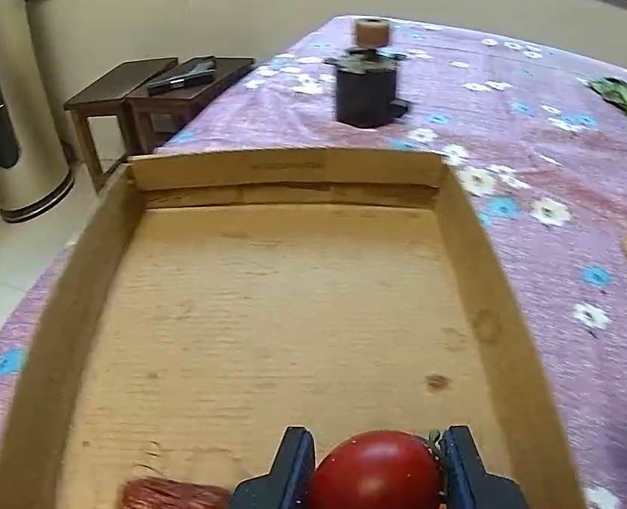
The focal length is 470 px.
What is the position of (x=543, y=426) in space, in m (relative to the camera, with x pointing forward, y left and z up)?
(0.153, -0.087, -0.064)

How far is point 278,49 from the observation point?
56.03 inches

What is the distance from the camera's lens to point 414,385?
0.646ft

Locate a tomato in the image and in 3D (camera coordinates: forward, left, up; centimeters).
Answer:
(374, 488), at (9.1, -1.2, -5.0)

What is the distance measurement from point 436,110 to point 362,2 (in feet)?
3.396

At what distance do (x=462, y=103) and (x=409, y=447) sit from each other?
413 mm

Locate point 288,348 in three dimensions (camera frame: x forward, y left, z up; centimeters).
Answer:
(21.2, 1.2, -4.3)

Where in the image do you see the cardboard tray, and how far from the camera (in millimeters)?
[475, 247], 234 millimeters

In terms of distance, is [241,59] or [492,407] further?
[241,59]

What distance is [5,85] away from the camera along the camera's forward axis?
138.5 cm

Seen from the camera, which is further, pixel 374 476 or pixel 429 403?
pixel 429 403

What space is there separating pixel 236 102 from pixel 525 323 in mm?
345

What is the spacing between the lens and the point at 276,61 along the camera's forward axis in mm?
521

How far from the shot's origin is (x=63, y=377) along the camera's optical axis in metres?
0.185

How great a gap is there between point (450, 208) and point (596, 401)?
0.460ft

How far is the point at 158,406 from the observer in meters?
0.188

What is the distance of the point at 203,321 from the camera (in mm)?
225

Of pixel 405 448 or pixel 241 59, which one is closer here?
pixel 405 448

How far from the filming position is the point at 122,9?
1.454 metres
